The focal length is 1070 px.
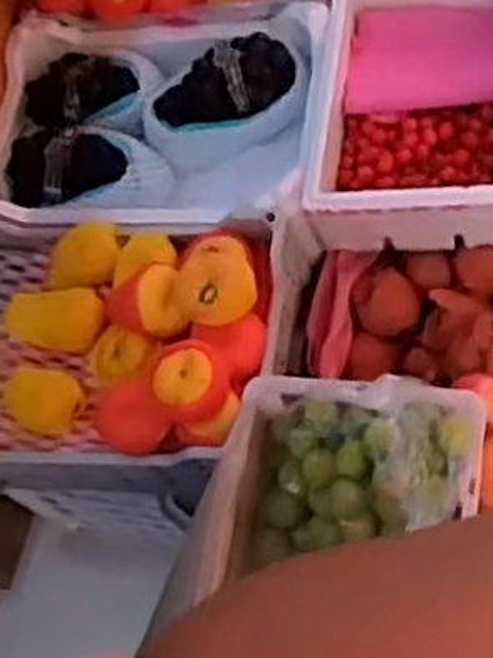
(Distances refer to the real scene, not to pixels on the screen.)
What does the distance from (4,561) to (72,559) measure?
11.7 cm

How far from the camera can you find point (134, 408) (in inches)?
53.92

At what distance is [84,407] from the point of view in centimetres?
150.3

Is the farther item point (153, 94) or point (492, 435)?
point (153, 94)

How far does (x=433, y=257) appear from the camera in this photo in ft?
4.995

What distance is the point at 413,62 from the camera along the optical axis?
160.1 cm

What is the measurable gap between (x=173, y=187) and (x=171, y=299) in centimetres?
31.2

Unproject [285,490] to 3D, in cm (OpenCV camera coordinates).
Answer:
(5.0, 19.6, 131.3)

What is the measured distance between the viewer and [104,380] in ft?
4.814

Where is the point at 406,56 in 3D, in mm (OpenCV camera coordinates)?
(245, -418, 1604)

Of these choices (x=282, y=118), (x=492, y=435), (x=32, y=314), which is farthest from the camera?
(x=282, y=118)

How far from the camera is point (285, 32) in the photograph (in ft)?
5.459

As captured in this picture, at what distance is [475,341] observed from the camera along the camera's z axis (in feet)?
4.658

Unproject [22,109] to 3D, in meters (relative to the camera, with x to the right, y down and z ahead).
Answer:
(-0.359, -0.357, 1.786)

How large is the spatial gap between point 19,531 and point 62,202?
61.0cm

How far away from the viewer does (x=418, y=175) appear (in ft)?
4.935

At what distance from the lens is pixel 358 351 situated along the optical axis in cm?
149.7

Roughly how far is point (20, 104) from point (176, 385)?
2.177ft

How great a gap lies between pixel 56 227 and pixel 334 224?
0.457 meters

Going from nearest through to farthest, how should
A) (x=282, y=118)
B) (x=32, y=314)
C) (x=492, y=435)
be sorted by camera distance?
(x=492, y=435), (x=32, y=314), (x=282, y=118)

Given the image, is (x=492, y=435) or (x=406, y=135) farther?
(x=406, y=135)

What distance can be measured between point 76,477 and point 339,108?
2.174ft
